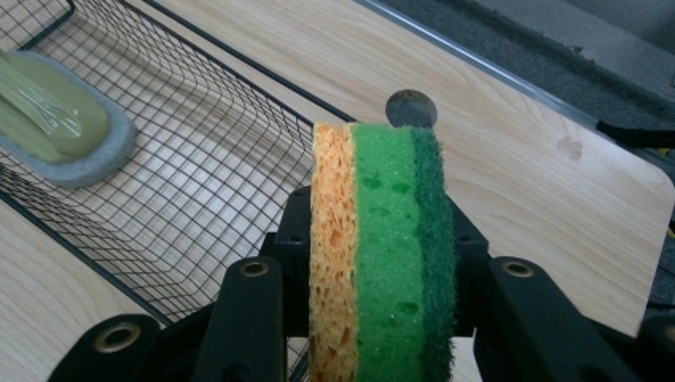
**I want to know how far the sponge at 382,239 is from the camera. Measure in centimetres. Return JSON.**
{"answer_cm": 6.5}

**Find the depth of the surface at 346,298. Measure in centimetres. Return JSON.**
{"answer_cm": 6.4}

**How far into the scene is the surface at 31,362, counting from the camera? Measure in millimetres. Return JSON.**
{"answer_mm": 236}

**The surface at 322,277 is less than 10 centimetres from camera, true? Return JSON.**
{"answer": true}

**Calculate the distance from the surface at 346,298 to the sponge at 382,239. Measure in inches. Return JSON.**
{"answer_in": 0.5}

